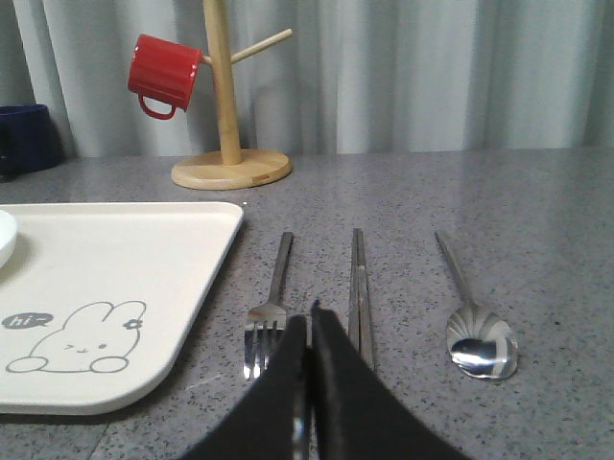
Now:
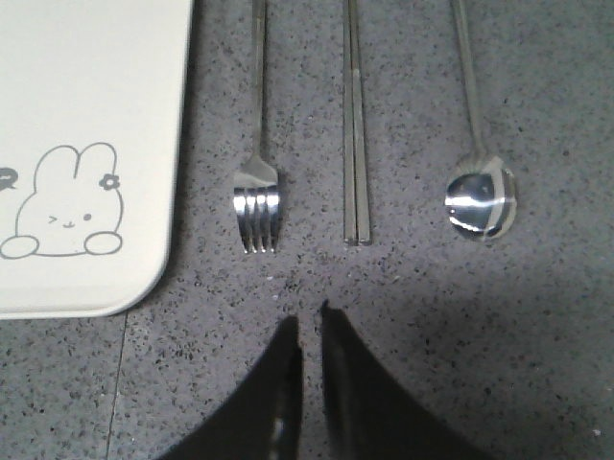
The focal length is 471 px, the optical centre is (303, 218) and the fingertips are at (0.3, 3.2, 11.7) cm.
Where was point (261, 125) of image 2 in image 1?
[278, 291]
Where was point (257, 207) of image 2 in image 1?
[265, 335]
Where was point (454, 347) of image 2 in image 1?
out of view
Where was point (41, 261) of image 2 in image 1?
[44, 375]
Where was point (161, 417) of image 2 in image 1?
out of view
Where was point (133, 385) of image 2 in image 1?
out of view
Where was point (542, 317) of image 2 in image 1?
[571, 447]
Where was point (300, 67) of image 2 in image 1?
[316, 267]
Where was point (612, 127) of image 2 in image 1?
[595, 309]
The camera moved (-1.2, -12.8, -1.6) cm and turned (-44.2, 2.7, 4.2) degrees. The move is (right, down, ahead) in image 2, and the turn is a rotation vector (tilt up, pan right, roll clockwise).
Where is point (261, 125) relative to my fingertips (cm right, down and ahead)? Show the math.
Same point in image 1: (278, 291)
Lens distortion: small
Without the rotation = (278, 291) rotated by (44.2, -2.7, -4.2) degrees = (237, -113)
Disparity in y = -113 - 125 = -238 px
Pixels from centre = -113 - 218 = -331 px
Depth = (focal length · move down - pixels from centre · move ahead) / disparity = (471 · (-12.8) - (-331) · (-1.6)) / (-238) = (-6028.8 - 529.6) / (-238) = -6558.4 / (-238) = 27.6 cm
Right of the camera = (x - centre x) · depth / focal length = (261 - 303) · 27.6 / 471 = -2.5 cm
Down from the camera = (y - centre y) · depth / focal length = (125 - 218) · 27.6 / 471 = -5.4 cm
Offset = (right, down, depth) - fingertips = (-2.5, -5.4, 27.6) - (0.3, 3.2, 11.7) = (-2.8, -8.6, 15.9) cm
Is that point where the fingertips would close? no
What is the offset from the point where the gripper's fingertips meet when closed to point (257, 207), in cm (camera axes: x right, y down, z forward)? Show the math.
Same point in image 1: (265, 335)
Lens distortion: small
Without the rotation = (265, 335) rotated by (44.2, -2.7, -4.2) degrees = (230, -53)
Disparity in y = -53 - 207 = -260 px
Pixels from centre = -53 - 218 = -271 px
Depth = (focal length · move down - pixels from centre · move ahead) / disparity = (471 · (-12.8) - (-271) · (-1.6)) / (-260) = (-6028.8 - 433.6) / (-260) = -6462.4 / (-260) = 24.9 cm
Right of the camera = (x - centre x) · depth / focal length = (257 - 303) · 24.9 / 471 = -2.4 cm
Down from the camera = (y - centre y) · depth / focal length = (207 - 218) · 24.9 / 471 = -0.6 cm
Offset = (right, down, depth) - fingertips = (-2.4, -0.6, 24.9) - (0.3, 3.2, 11.7) = (-2.7, -3.8, 13.2) cm
Is that point where the fingertips would close? no
